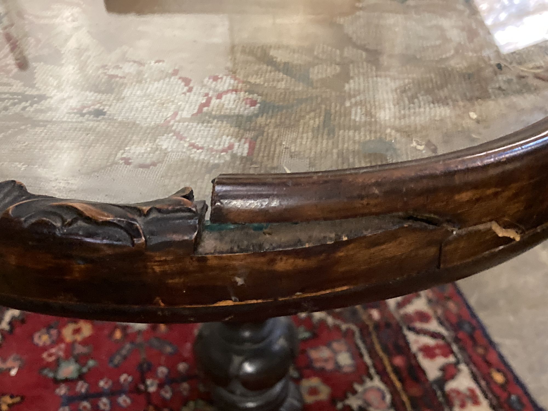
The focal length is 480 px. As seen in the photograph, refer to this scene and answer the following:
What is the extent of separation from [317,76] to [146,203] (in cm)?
26

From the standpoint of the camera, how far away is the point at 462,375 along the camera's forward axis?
0.87 metres

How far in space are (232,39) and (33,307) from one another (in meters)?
0.36

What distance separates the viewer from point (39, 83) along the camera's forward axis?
1.61 feet

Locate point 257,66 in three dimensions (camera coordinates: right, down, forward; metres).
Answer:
(-0.02, -0.15, 0.51)

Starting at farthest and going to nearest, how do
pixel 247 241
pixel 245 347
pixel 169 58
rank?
pixel 245 347
pixel 169 58
pixel 247 241

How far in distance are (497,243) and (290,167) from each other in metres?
0.16

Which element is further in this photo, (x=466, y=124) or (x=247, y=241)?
(x=466, y=124)

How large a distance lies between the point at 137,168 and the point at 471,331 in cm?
80

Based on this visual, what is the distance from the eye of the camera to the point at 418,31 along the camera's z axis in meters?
0.56

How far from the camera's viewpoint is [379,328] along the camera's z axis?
953 mm

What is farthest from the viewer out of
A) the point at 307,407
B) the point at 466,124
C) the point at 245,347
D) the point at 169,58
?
the point at 307,407

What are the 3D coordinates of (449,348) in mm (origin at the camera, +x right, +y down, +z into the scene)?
(334, 271, 918)

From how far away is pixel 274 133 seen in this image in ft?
1.36

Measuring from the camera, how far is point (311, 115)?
0.44 meters

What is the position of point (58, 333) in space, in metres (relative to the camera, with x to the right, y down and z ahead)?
(-0.42, 0.25, 0.95)

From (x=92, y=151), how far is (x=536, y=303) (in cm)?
94

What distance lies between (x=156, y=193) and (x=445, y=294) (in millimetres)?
821

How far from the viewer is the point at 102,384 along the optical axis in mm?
860

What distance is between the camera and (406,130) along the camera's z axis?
41cm

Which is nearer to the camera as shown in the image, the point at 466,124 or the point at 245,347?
the point at 466,124

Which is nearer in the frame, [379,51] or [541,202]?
[541,202]

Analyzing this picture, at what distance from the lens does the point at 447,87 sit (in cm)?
46
